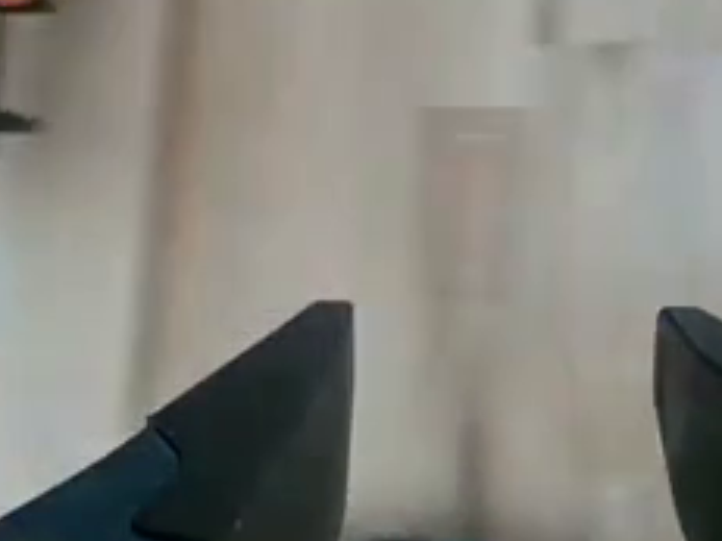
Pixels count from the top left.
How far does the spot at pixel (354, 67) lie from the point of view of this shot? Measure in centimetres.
Approx. 21.3 cm.
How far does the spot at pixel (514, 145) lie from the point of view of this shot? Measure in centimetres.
Approx. 20.0 cm.
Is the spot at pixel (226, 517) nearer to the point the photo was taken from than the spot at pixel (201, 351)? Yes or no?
Yes.
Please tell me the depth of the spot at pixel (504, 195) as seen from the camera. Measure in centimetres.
Approx. 20.0 cm.
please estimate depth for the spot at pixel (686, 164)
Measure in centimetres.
Approx. 18.7 cm.
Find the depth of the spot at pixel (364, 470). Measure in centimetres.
Approx. 20.9 cm.
